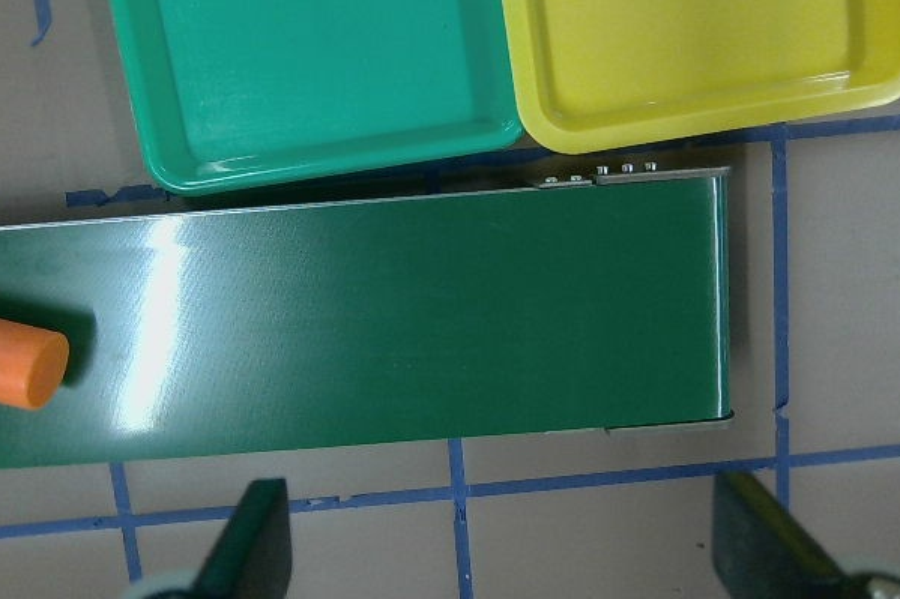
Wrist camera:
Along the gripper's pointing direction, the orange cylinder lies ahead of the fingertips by 23.2 cm.
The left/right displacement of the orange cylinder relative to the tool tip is 25.8 cm left.
